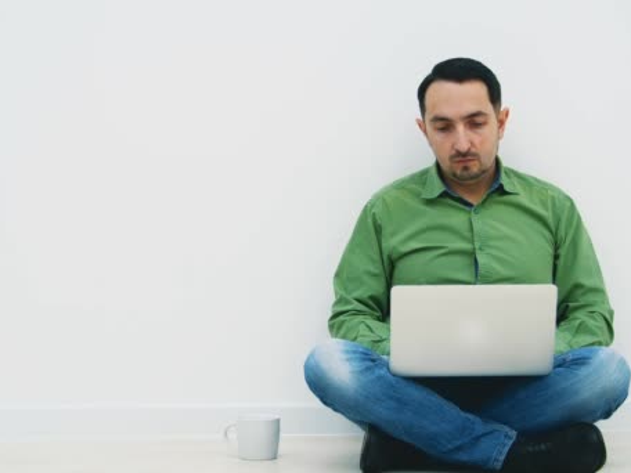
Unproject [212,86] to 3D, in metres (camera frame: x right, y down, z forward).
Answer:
(-0.31, -0.46, 3.15)

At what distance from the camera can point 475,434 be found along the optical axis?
7.65 ft

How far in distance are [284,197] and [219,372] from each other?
566mm

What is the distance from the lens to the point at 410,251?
9.19ft

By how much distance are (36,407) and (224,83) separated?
112 centimetres

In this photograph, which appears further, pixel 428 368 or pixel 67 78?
pixel 67 78

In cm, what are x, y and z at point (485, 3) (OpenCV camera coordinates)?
(52, -71, 317)

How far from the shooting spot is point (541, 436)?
7.86 ft

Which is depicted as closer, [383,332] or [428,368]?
[428,368]

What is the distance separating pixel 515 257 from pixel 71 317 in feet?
4.35

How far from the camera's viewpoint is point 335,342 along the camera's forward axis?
2.46m

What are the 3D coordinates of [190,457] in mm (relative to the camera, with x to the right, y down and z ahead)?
(-328, 578, 2717)

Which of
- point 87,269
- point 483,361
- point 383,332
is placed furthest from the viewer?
point 87,269

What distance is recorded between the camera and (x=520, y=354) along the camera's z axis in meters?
2.24

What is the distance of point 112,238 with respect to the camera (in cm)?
313

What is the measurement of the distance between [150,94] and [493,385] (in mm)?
1380

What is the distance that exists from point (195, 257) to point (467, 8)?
1.12m

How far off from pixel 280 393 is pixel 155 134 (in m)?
0.87

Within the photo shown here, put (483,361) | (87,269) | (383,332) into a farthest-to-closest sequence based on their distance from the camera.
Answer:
(87,269), (383,332), (483,361)

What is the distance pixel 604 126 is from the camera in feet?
10.5

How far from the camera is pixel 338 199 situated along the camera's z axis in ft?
10.4

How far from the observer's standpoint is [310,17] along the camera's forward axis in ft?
10.4

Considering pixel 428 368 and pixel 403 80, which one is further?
pixel 403 80
